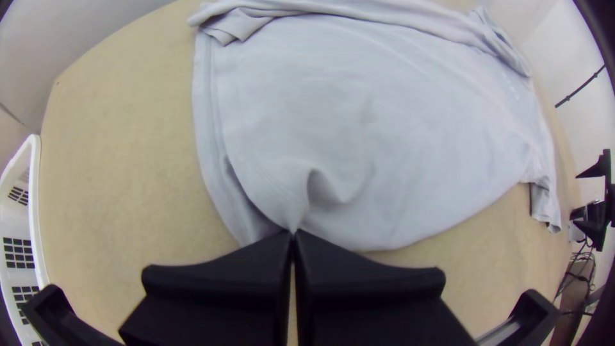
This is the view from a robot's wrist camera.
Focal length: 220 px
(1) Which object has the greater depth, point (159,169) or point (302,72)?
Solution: point (302,72)
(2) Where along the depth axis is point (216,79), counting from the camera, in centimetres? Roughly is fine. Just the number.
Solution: 18
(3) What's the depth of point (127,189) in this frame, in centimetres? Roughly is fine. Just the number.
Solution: 16
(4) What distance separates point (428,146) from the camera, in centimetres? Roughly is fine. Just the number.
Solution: 18
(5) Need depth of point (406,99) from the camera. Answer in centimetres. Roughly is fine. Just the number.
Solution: 19
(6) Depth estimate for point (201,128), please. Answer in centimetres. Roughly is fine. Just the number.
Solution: 17
